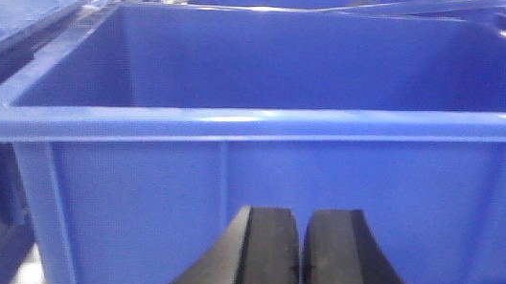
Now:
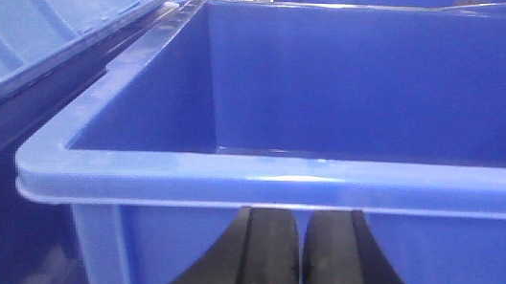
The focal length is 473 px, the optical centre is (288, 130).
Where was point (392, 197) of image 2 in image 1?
[234, 128]
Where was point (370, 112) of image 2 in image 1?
[268, 96]
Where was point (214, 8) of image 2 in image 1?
[128, 9]
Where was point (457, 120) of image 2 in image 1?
[339, 100]
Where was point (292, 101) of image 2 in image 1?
[202, 89]
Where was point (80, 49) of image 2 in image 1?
[10, 44]
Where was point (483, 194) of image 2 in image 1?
[291, 124]
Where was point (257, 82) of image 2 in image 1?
[170, 73]
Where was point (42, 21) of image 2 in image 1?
out of view
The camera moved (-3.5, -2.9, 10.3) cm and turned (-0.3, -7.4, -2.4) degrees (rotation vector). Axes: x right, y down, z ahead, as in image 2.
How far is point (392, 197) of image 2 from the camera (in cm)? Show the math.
Same point in image 1: (234, 128)
Lens distortion: small
Corrected for the turn = (234, 128) rotated by (0.3, 7.4, 2.4) degrees = (295, 125)
Shift in x = 295 − 392 = -97 px
Pixels from centre = 295 − 288 = 7 px
Depth = (focal length × move right − pixels from centre × move ahead) / shift = (473 × (-3.5) − 7 × 10.3) / (-97) = (-1655.5 − 72.1) / (-97) = -1727.6 / (-97) = 17.8 cm
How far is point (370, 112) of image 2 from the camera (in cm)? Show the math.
Same point in image 1: (268, 96)
Lens distortion: small
Corrected for the turn = (268, 96) rotated by (0.3, 7.4, 2.4) degrees = (331, 94)
Shift in x = 331 − 370 = -39 px
Pixels from centre = 331 − 288 = 43 px
Depth = (focal length × move right − pixels from centre × move ahead) / shift = (473 × (-3.5) − 43 × 10.3) / (-39) = (-1655.5 − 442.9) / (-39) = -2098.4 / (-39) = 53.8 cm
